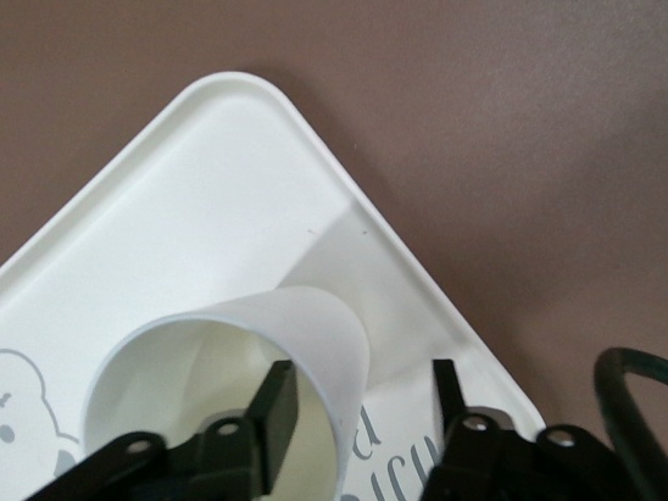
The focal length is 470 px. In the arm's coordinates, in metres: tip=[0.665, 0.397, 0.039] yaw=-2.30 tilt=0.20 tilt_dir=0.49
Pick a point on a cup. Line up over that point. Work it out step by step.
Cup: pixel (218, 367)
Where the gripper would land: (361, 382)
Gap right in the image ≈ -0.064 m
Gap up in the image ≈ -0.005 m, after correcting for the viewing angle (in raw pixels, the point is above the landing spot)
Image right, in the arm's axes = (cos(yaw), sin(yaw)) = (cos(-2.30), sin(-2.30)) = (-0.666, -0.746)
Image up, in the arm's axes = (-sin(yaw), cos(yaw)) = (0.746, -0.666)
Move = gap right × image right + gap up × image up = -0.064 × (-0.666, -0.746) + (-0.005) × (0.746, -0.666) = (0.039, 0.051) m
Goal = tip + move = (0.665, 0.397) + (0.039, 0.051) = (0.704, 0.448) m
Distance to move = √(0.039² + 0.051²) = 0.064 m
Lined up before the move (within 0.02 m)? 0.064 ≥ 0.02, so no
